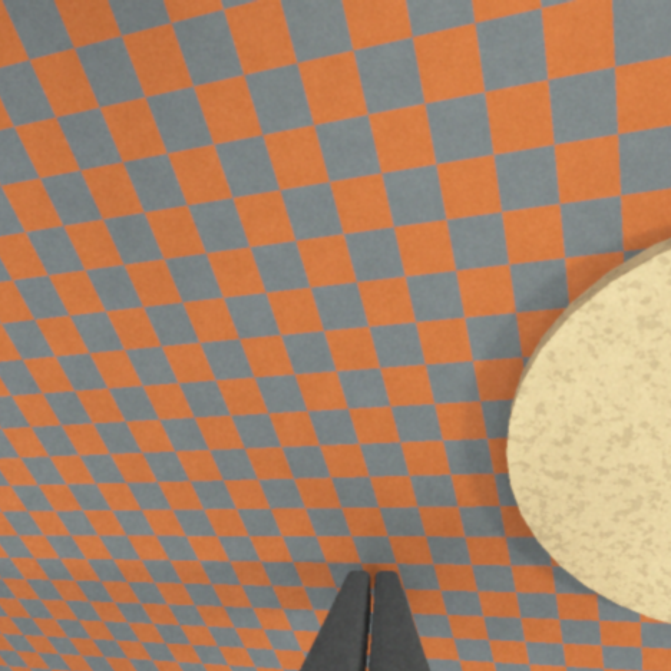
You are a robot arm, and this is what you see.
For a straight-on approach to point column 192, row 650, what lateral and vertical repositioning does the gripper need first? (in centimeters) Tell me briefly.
5.3 centimeters left and 4.0 centimeters down in the gripper's frame.
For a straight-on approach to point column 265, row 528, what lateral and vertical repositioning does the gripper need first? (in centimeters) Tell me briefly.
2.4 centimeters left and 1.3 centimeters up in the gripper's frame.
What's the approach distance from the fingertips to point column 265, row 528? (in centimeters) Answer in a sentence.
I'd say 0.6 centimeters.
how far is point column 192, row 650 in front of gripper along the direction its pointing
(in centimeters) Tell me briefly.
2.0 centimeters forward.
